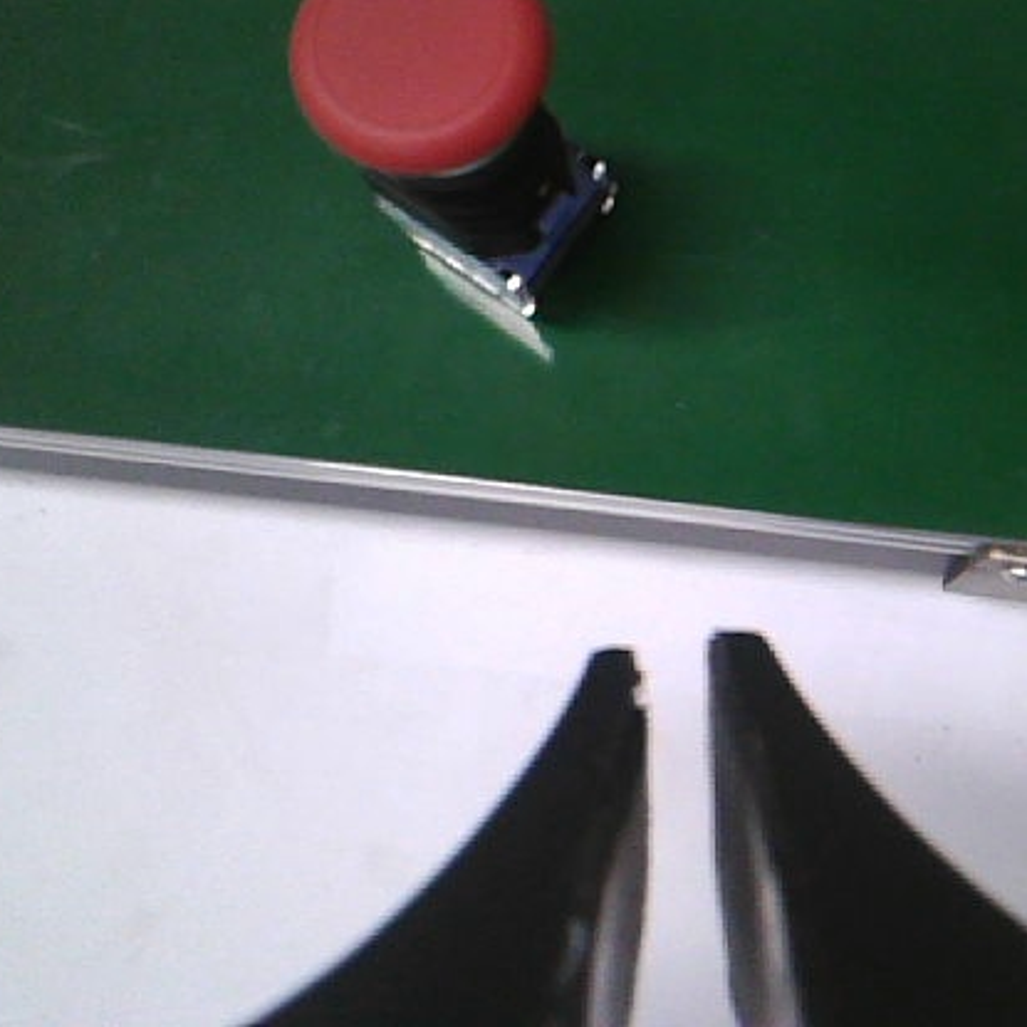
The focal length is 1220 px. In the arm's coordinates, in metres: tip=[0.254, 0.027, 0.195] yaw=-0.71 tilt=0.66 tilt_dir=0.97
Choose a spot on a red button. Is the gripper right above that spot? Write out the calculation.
Red button: pixel (419, 38)
Where the gripper would land: (753, 754)
Offset right in the image ≈ -0.038 m
Offset up in the image ≈ 0.096 m
Image right, in the arm's axes = (cos(yaw), sin(yaw)) = (cos(-0.71), sin(-0.71)) = (0.758, -0.652)
Image up, in the arm's axes = (-sin(yaw), cos(yaw)) = (0.652, 0.758)
Move = offset right × image right + offset up × image up = -0.038 × (0.758, -0.652) + 0.096 × (0.652, 0.758) = (0.034, 0.098) m
Target = tip + move = (0.254, 0.027) + (0.034, 0.098) = (0.288, 0.125) m
Distance to move = √(0.034² + 0.098²) = 0.104 m
Lined up (within 0.02 m)? 0.104 ≥ 0.02, so no
